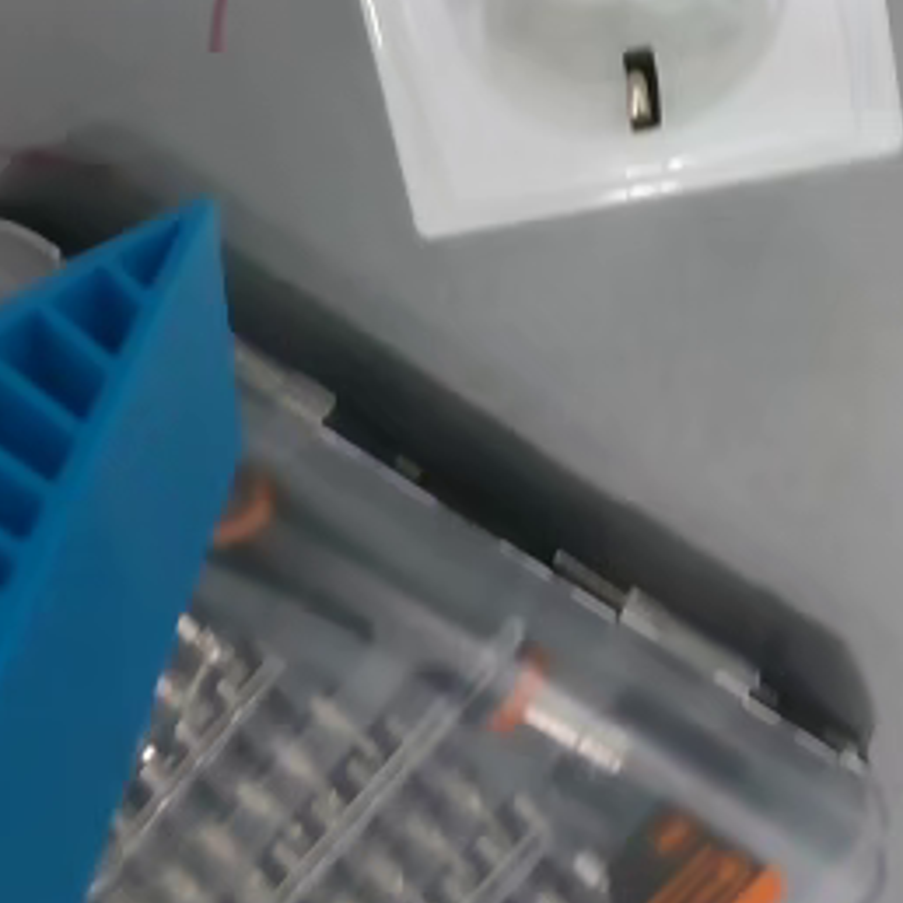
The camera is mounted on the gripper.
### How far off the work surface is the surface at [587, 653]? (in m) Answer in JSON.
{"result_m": 0.018}

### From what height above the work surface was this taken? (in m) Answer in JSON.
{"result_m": 0.285}

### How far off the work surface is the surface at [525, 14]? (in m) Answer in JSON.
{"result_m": 0.037}

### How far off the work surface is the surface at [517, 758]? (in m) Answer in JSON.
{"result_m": 0.022}

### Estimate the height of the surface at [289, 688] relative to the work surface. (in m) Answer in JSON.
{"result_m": 0.021}

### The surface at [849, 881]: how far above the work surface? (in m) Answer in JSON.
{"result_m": 0.025}

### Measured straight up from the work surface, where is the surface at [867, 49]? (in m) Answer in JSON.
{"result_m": 0.046}

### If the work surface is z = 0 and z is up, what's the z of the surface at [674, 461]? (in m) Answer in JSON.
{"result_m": 0.000}

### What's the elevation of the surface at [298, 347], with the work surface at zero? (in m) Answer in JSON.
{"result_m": 0.000}

